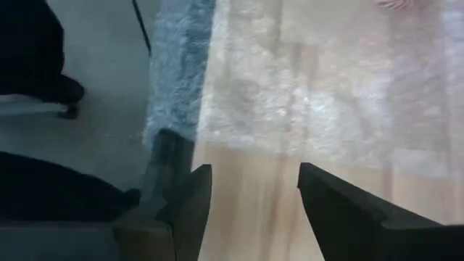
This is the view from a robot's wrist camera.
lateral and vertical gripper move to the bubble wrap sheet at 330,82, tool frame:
right: 2.5 inches, up: 1.1 inches
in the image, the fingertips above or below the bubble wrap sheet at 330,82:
below
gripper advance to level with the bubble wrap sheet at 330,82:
3.3 inches
